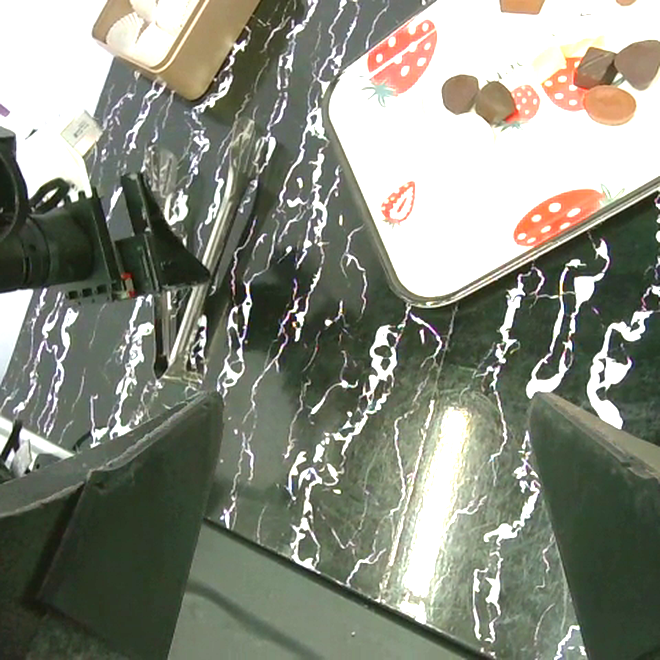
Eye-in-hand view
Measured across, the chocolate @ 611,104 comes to 34 millimetres.
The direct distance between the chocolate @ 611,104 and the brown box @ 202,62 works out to 454 millimetres.
